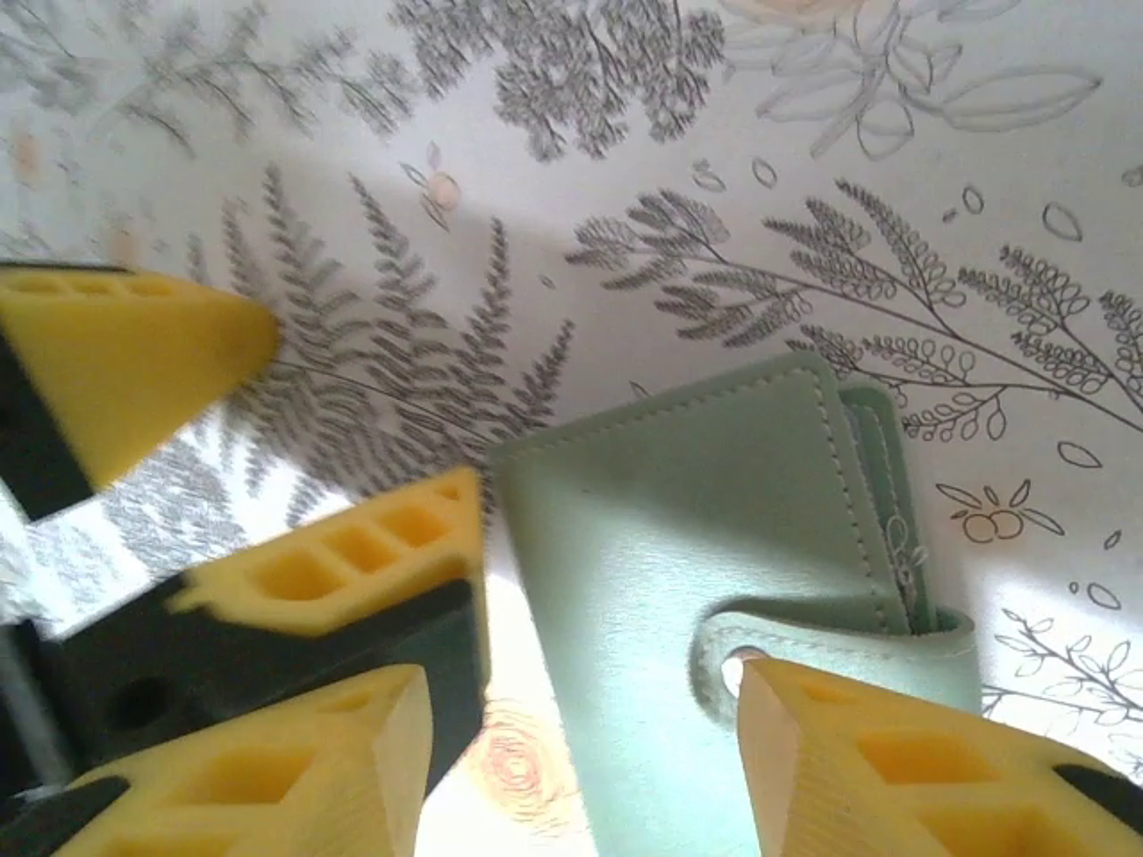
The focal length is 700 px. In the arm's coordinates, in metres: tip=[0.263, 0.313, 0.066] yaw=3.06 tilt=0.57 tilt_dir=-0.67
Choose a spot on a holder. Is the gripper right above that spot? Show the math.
Holder: pixel (688, 572)
Going straight down, the gripper lands at: (677, 601)
Offset right in the image ≈ 0.002 m
Offset up in the image ≈ 0.005 m
Image right, in the arm's axes = (cos(yaw), sin(yaw)) = (cos(3.06), sin(3.06)) = (-0.997, 0.082)
Image up, in the arm's axes = (-sin(yaw), cos(yaw)) = (-0.082, -0.997)
Move = offset right × image right + offset up × image up = 0.002 × (-0.997, 0.082) + 0.005 × (-0.082, -0.997) = (-0.002, -0.005) m
Goal = tip + move = (0.263, 0.313) + (-0.002, -0.005) = (0.261, 0.308) m
Length of the move = √((-0.002)² + (-0.005)²) = 0.005 m
Lined up (within 0.02 m)? 0.005 < 0.02, so yes
